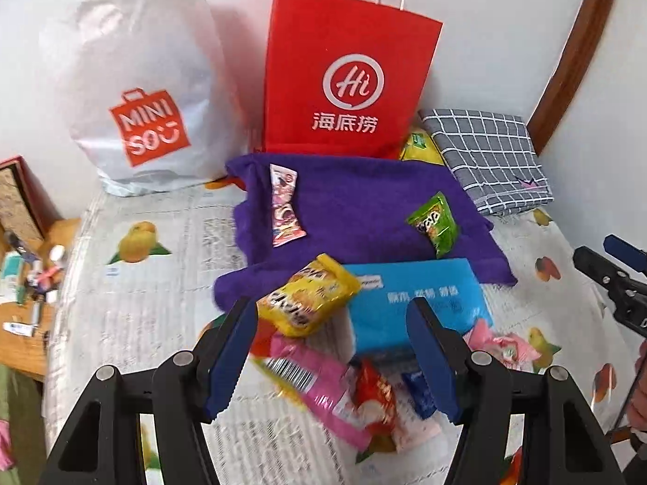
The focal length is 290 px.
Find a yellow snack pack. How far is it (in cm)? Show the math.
Location: (322, 286)
Edge pixels: (275, 325), (342, 266)
Apparent size = √((342 - 275)² + (325 - 266)²) = 89 px
Physical size ≈ 7.8 cm
Distance from the camera = focal length · physical size / apparent size = 290 · 7.8 / 89 = 25.4 cm
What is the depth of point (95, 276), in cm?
25.2
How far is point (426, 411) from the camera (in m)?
0.210
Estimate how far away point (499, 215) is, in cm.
46.5
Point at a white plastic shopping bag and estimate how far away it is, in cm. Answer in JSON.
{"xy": [133, 57], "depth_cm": 20.0}
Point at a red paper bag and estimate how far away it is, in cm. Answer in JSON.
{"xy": [348, 63], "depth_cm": 32.2}
